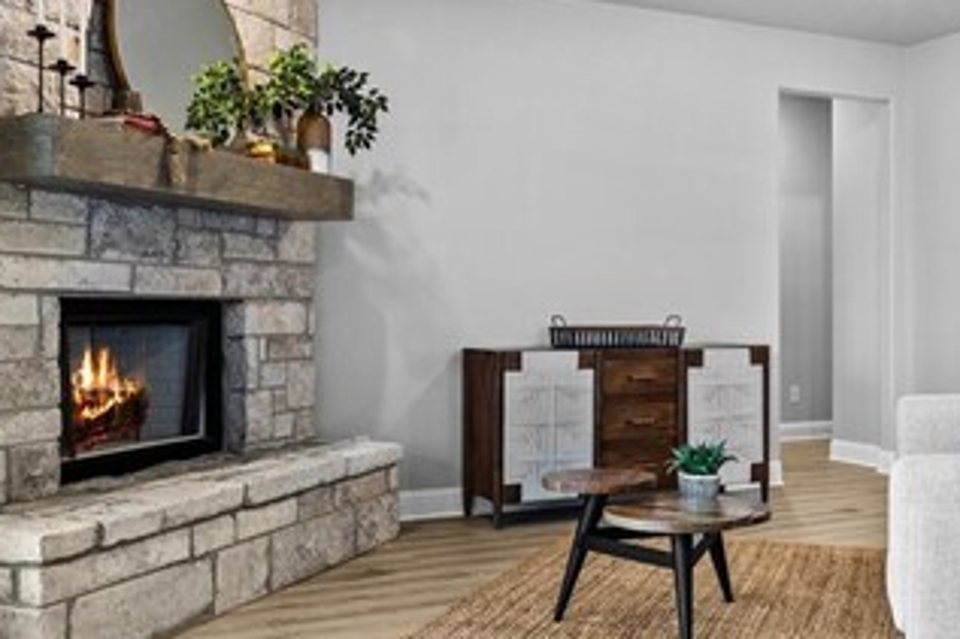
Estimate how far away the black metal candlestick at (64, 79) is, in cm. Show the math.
Opposite edges: (69, 60), (58, 113)
Physical size ≈ 16.7 cm
Size in the image = √((69 - 58)² + (113 - 60)²) = 54 px
Focal length ≈ 1140 px
Distance = focal length × physical size / size in the image = 1140 × 16.7 / 54 = 352.6 cm
